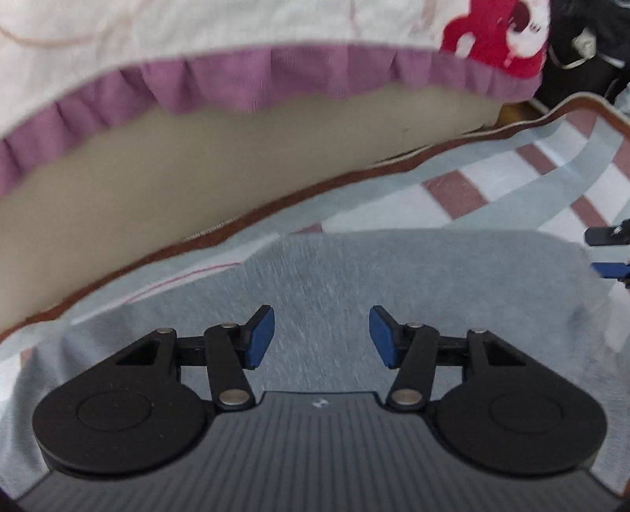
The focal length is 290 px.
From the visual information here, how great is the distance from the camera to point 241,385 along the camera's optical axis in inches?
2.69

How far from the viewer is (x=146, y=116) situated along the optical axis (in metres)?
0.202

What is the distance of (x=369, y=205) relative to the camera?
1.208ft

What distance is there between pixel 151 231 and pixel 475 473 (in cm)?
34.2

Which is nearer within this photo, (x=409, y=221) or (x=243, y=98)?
(x=243, y=98)

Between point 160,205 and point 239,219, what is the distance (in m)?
0.094

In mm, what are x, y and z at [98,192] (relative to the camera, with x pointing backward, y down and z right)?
(-228, -68, -226)

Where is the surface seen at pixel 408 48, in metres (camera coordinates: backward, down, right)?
(-0.205, -0.191, 0.078)

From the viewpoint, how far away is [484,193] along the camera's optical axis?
0.381 metres

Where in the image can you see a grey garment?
(393,275)

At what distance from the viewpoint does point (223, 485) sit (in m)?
0.038

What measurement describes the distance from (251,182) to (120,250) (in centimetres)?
17.8

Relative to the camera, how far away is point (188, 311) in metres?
0.262

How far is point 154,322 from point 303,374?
0.159 metres

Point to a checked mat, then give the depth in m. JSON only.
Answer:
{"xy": [492, 189], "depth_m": 0.386}

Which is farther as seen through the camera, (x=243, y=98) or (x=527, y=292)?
(x=527, y=292)

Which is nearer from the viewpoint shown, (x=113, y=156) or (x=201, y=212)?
(x=113, y=156)

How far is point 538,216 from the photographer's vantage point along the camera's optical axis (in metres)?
0.357

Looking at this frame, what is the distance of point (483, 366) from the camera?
2.89 inches
